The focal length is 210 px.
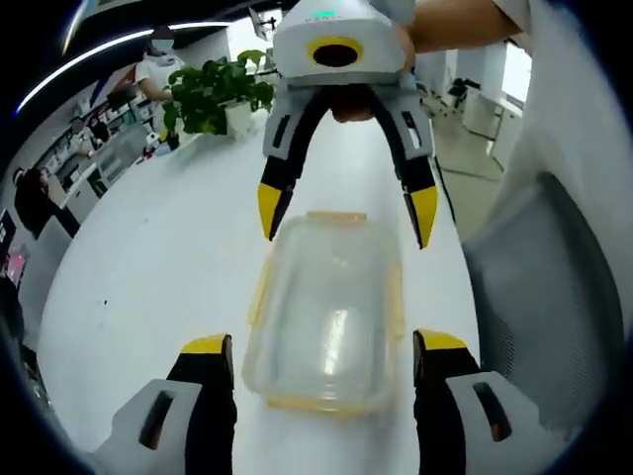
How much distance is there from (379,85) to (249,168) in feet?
1.215

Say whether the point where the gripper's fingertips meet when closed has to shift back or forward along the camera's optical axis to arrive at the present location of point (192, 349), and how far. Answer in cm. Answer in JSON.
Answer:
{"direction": "back", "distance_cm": 4.8}

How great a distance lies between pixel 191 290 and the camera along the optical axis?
243 millimetres

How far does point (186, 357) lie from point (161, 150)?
885 millimetres

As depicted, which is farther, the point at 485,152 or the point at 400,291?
the point at 485,152

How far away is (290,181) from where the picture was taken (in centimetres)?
15.6

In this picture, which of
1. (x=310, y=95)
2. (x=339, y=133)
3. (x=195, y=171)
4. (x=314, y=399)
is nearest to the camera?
(x=310, y=95)

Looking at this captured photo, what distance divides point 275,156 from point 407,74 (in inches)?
4.69

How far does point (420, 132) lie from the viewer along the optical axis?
12.0cm

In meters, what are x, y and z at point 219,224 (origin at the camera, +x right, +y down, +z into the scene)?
(-0.170, -0.024, 0.320)

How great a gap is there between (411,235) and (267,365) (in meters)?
0.249

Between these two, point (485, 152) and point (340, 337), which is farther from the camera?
point (485, 152)

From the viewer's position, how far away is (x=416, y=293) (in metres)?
0.226

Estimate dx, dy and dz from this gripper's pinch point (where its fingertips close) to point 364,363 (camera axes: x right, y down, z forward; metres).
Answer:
(0.045, 0.075, 0.057)

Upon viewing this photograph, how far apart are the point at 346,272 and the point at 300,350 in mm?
107

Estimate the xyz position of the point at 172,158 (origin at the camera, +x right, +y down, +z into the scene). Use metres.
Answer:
(-0.512, -0.274, 0.551)

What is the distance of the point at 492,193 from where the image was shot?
5.069 feet

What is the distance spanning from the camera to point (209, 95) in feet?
1.267

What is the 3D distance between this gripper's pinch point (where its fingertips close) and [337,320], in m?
0.100

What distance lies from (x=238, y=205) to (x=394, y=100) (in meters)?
0.303

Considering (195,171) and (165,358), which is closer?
(165,358)

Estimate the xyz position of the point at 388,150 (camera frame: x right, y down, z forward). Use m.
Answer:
(0.153, -0.202, 0.440)

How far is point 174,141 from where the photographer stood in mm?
602

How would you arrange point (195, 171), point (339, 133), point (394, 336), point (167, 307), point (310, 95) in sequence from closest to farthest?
1. point (310, 95)
2. point (394, 336)
3. point (167, 307)
4. point (195, 171)
5. point (339, 133)

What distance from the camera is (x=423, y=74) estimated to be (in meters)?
3.160

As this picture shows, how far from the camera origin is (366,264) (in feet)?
0.842

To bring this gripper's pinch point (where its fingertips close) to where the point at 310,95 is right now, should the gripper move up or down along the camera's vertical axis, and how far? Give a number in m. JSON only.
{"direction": "up", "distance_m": 0.155}
